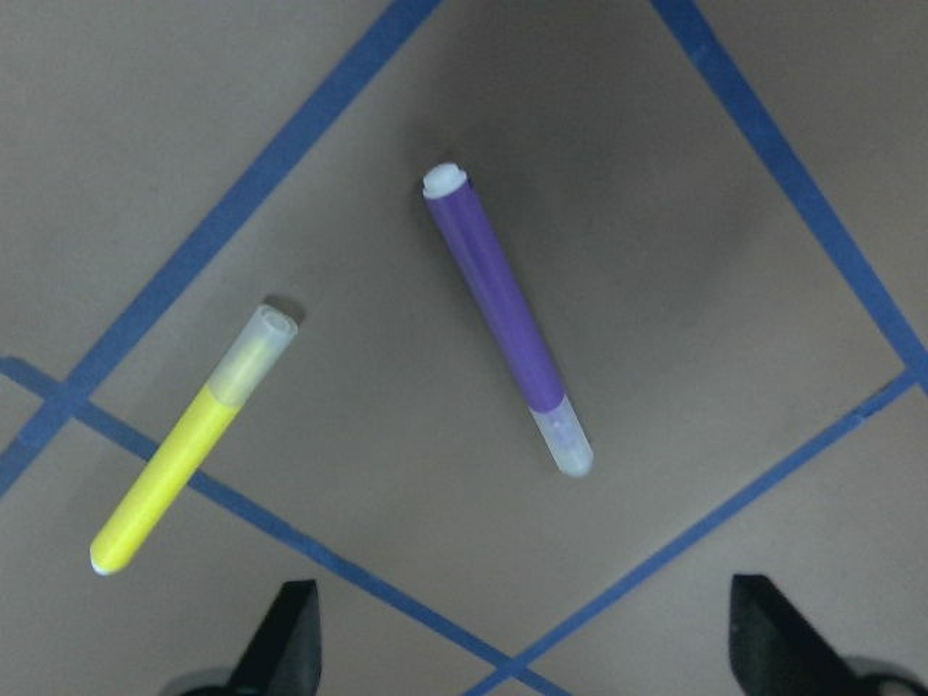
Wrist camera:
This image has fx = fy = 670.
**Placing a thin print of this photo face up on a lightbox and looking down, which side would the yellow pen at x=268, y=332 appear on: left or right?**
left

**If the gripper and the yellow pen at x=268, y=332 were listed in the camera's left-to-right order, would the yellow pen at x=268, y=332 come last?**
no

